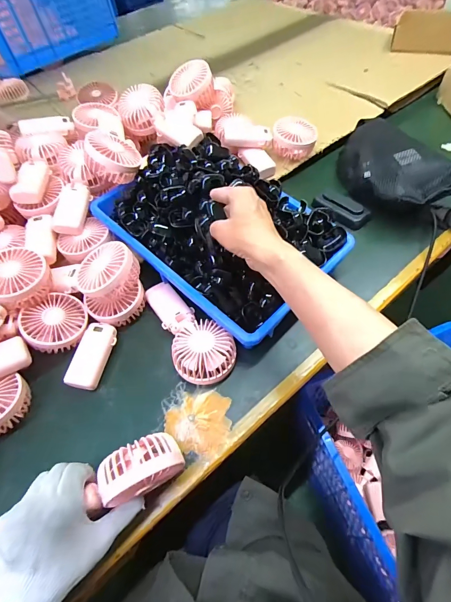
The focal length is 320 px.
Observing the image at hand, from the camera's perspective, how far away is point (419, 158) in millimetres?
551

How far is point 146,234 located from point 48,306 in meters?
0.179

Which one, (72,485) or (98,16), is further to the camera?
(98,16)

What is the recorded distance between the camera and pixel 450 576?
0.169m

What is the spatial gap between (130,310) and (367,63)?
88.4cm

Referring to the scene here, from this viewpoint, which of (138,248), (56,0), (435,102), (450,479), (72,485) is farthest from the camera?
(56,0)

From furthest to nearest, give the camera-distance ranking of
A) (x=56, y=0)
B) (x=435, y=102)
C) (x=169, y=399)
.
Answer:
(x=56, y=0) > (x=435, y=102) > (x=169, y=399)

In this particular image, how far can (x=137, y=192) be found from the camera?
0.522 m

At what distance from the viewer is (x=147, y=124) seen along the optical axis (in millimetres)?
612

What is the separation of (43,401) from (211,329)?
0.246 meters

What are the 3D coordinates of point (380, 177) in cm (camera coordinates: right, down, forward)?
(27.4, -21.7, 57.2)

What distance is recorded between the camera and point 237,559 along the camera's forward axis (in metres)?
0.360

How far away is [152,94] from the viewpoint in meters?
0.603

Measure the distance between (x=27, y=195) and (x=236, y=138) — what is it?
1.262 ft

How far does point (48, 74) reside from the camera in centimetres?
107.6

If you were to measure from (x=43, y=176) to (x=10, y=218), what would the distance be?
95 mm

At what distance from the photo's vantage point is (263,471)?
49.4 centimetres

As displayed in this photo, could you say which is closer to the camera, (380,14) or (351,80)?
(351,80)

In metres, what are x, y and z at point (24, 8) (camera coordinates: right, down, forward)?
(-0.564, -0.820, 0.942)

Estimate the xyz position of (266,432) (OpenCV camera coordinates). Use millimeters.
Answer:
(67, 214, 517)

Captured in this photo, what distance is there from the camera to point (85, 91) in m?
0.725

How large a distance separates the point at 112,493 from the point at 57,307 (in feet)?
0.919

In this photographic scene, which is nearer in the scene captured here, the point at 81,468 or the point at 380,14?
the point at 81,468
